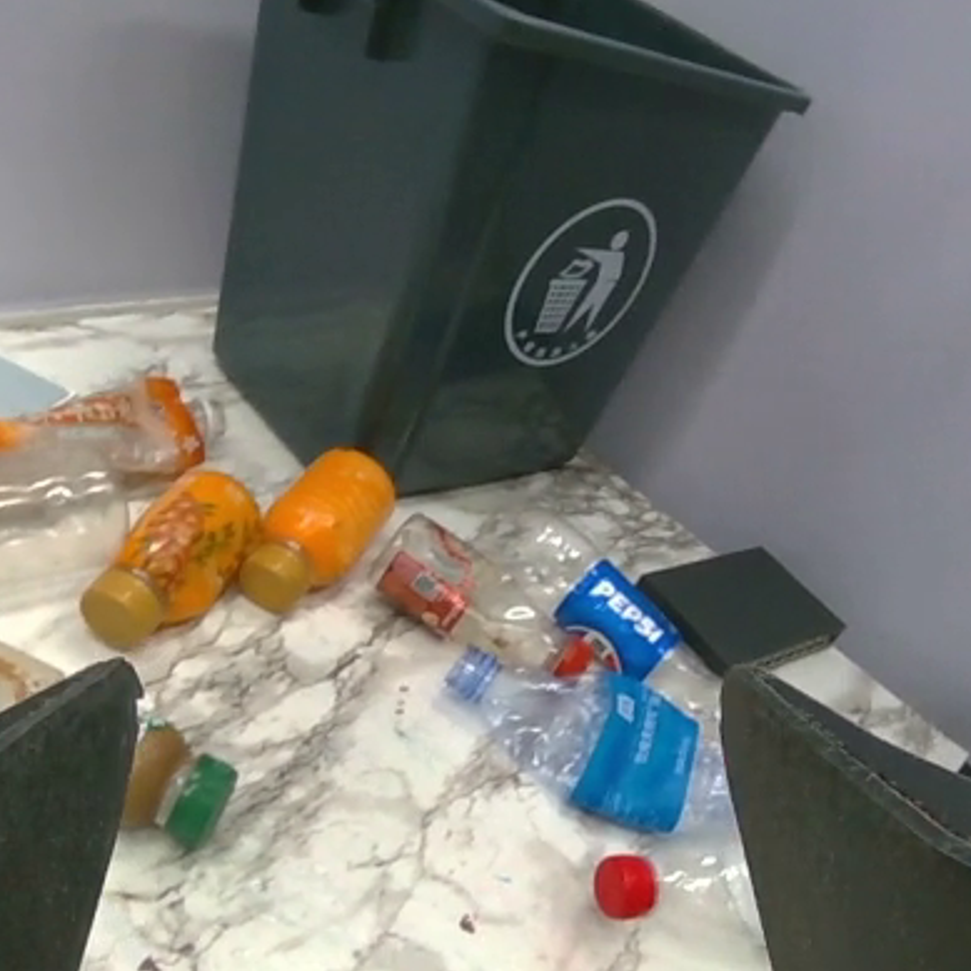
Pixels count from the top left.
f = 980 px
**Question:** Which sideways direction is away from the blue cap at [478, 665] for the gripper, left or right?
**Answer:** left

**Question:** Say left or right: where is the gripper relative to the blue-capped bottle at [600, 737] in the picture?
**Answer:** left

